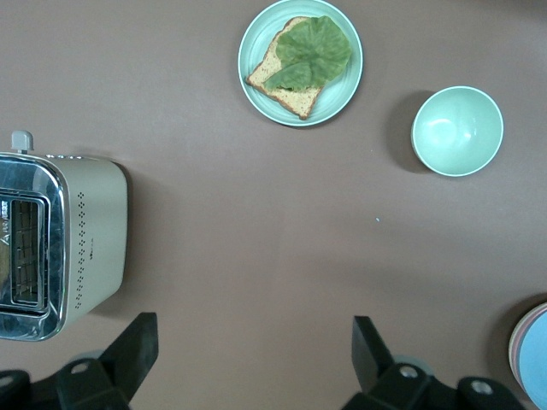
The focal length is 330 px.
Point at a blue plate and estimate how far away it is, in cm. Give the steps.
Pixel: (338, 91)
Opposite edges: (238, 63), (362, 63)
Apparent size = 362 - 238 = 124 px
Real size: about 20.1 cm
Depth = focal length * real size / apparent size = 330 * 20.1 / 124 = 53.5 cm
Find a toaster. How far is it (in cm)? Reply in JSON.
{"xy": [63, 211], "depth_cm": 42.0}
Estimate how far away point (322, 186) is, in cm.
57.2
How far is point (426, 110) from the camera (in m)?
0.518
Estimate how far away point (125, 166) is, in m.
0.586
